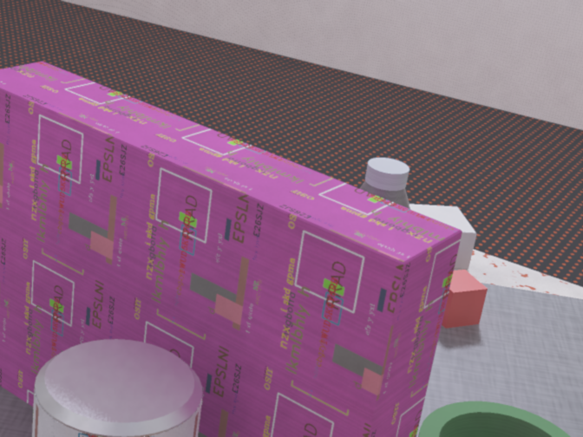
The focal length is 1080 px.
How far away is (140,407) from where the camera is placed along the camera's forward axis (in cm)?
46.2

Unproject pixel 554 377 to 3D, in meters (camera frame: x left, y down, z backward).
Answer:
(-0.182, 0.110, -0.748)

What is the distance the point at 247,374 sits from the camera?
0.521 m

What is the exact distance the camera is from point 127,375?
0.483m

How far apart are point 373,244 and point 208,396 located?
13.5 centimetres

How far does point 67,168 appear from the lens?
560 mm

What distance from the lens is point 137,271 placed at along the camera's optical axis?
1.800 feet

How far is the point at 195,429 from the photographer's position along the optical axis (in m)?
0.481

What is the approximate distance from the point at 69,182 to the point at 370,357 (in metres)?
0.192

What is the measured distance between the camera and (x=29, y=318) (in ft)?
2.013

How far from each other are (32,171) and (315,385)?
0.198 meters

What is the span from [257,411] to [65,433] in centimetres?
10.6

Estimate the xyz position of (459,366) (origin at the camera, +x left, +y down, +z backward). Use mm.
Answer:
(-116, 102, -744)

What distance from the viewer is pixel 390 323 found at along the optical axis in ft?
1.515

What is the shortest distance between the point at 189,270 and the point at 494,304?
0.374 m

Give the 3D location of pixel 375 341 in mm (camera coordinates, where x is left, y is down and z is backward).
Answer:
(-36, 53, -469)

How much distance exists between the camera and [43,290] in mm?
599

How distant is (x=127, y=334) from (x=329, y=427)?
12.8cm
